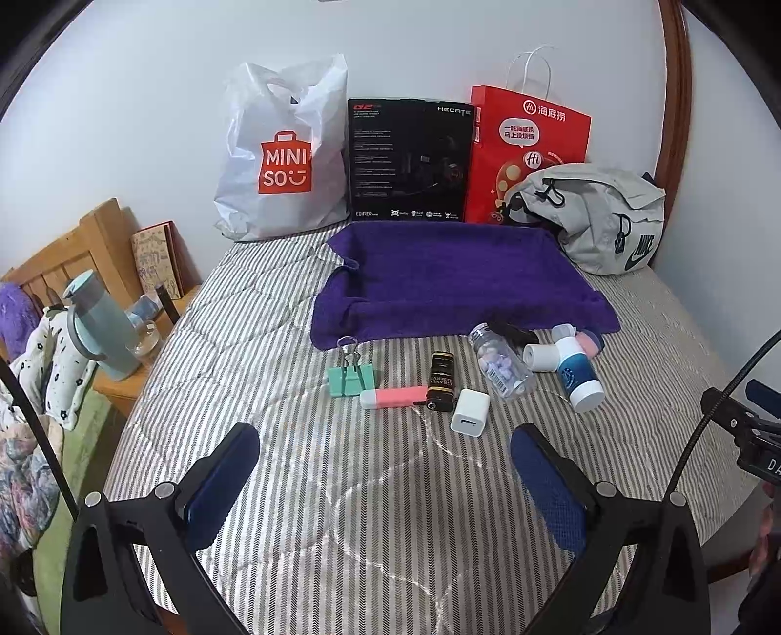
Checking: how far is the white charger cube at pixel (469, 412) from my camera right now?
about 9 inches
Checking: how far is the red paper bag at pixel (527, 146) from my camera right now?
about 15 inches
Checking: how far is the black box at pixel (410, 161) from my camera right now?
about 18 inches
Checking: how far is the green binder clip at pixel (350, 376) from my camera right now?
about 11 inches
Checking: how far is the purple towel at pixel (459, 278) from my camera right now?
about 15 inches
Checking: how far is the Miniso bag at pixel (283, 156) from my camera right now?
about 15 inches
